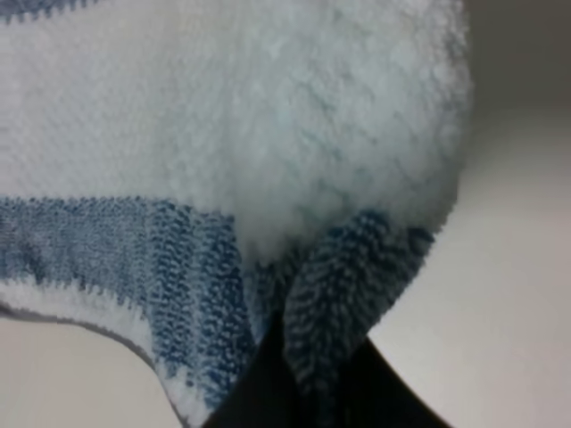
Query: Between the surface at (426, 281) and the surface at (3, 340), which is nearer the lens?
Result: The surface at (426, 281).
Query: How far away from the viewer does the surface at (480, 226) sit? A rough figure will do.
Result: Around 219 mm.
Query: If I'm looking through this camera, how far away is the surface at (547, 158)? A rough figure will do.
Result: Around 209 mm.
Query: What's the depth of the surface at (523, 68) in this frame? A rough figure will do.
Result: Around 205 mm.
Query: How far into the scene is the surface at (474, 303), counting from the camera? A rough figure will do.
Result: Around 224 mm.
